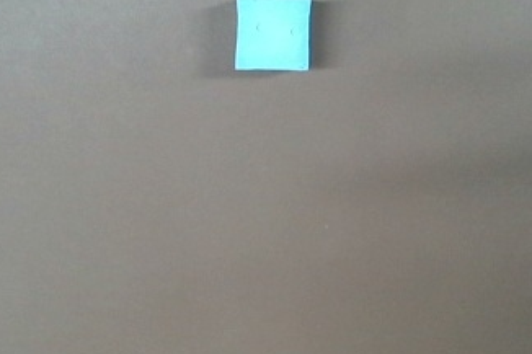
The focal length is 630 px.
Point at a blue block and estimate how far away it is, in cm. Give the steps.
Location: (273, 22)
Endpoints: (237, 32), (309, 34)
Span in the image = √((309 - 237)² + (34 - 32)²) = 72 px
Actual span ≈ 5.8 cm
Depth = focal length × actual span / span in the image = 630 × 5.8 / 72 = 50.8 cm
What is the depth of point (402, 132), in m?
0.585
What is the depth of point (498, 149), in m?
0.585
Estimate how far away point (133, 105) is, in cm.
58.8
